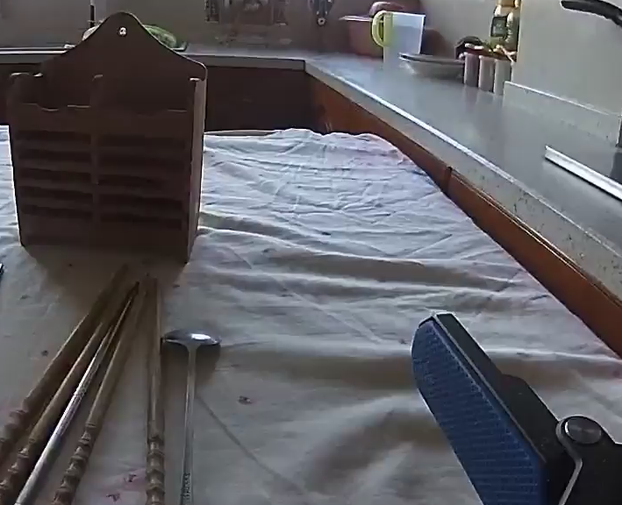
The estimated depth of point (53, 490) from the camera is 20 centimeters.
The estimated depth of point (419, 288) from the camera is 43 centimeters.
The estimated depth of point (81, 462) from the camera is 21 centimeters.
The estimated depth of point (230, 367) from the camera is 30 centimeters.
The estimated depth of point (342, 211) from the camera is 58 centimeters.
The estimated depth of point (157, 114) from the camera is 36 centimeters.
